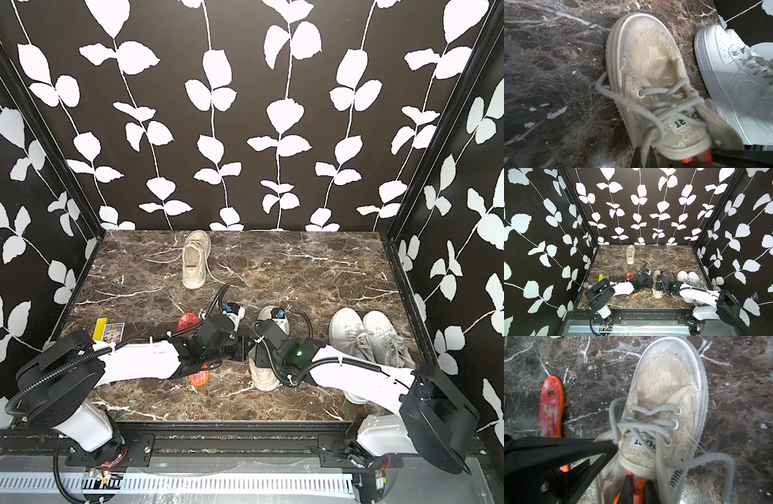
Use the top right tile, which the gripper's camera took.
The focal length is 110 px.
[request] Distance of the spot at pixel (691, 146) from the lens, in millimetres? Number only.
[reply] 89
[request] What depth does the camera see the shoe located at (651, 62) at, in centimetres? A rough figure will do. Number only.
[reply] 13
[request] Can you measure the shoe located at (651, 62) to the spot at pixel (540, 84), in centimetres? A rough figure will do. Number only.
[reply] 12
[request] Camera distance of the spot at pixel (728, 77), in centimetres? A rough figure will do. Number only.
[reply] 24
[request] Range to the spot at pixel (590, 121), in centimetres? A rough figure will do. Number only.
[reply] 13
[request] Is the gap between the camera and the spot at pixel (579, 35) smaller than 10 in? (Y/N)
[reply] Y
